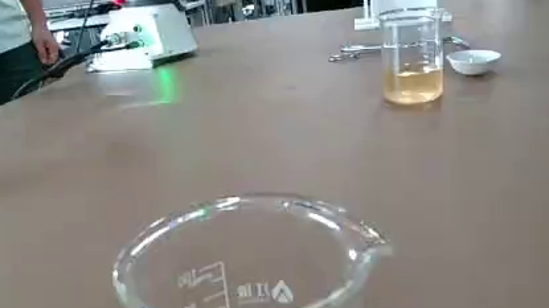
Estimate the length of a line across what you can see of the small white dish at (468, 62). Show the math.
Real span ≈ 5.6 cm
Edge pixels: (450, 63), (495, 63)
Span in pixels = 495 - 450 = 45 px
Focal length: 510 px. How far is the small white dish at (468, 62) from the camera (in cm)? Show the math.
Depth = focal length * real span / span in pixels = 510 * 5.6 / 45 = 63.5 cm
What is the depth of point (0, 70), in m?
1.437
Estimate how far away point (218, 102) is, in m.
0.710
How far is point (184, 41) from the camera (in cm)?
109.7
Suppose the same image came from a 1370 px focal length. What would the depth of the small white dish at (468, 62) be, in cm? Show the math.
Depth = focal length * real span / span in pixels = 1370 * 5.6 / 45 = 170.5 cm
